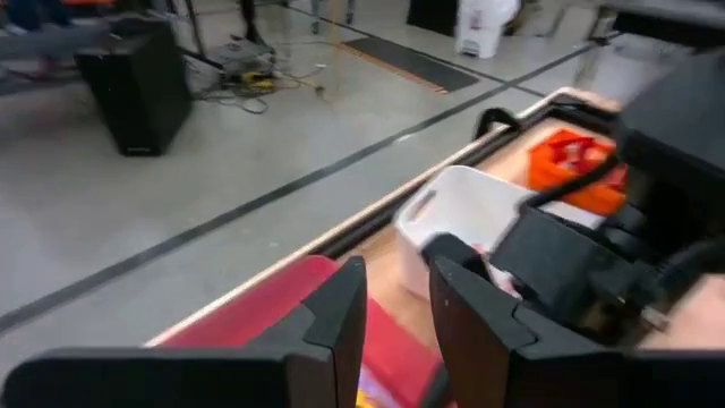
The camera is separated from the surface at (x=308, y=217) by 5.7 ft.
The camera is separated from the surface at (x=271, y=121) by 8.2 ft.
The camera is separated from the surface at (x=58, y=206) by 5.7 ft.
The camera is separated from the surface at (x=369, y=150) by 7.4 ft.
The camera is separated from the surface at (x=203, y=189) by 6.2 ft.
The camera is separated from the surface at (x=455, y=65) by 11.2 ft.
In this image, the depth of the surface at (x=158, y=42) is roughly 6.7 ft.
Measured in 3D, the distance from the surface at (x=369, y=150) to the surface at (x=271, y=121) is 2.4 ft.
